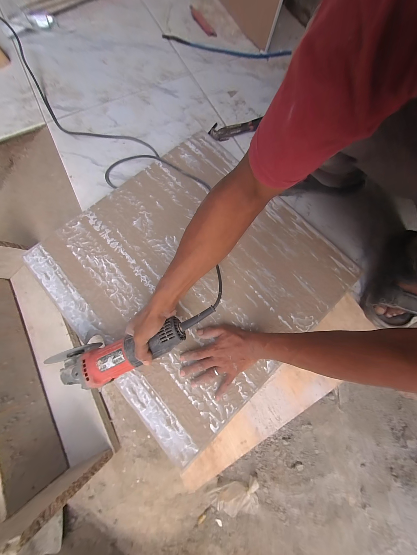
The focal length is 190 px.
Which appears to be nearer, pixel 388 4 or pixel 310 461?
pixel 388 4

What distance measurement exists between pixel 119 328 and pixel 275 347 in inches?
13.04

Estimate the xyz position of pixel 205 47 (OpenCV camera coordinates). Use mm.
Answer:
(-9, -831, 694)

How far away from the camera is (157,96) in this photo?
63.6cm

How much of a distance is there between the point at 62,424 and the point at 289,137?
2.501 ft

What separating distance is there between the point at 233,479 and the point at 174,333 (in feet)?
1.42

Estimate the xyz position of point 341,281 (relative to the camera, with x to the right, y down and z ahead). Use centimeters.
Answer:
(32.6, 1.0, 46.9)

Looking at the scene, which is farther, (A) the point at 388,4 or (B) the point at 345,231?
(B) the point at 345,231

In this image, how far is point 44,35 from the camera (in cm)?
70.7

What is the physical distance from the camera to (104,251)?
0.48 m

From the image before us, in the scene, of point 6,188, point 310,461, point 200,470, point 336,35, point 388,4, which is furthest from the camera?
point 6,188

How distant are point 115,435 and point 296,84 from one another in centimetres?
69.6

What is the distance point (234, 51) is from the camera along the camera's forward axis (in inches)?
27.85

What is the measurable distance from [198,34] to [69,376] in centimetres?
115.0

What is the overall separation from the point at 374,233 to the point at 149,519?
97.5 centimetres

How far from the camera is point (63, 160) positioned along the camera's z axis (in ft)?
1.87

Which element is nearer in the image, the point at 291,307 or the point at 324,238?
the point at 291,307

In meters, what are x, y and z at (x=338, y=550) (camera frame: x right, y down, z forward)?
(0.274, 0.574, 0.403)

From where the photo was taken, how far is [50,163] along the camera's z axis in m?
0.59

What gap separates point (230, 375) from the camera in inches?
15.67

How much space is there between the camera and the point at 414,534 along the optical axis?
391 mm

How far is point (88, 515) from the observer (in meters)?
0.56

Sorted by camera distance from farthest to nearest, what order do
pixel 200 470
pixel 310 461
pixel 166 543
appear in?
pixel 166 543, pixel 310 461, pixel 200 470
